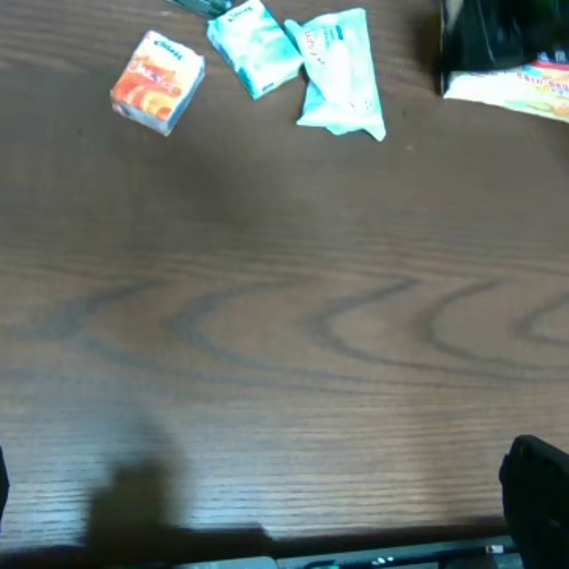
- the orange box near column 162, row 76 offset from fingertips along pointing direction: 38 centimeters
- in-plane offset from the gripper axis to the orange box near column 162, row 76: Left 7 centimeters, up 4 centimeters
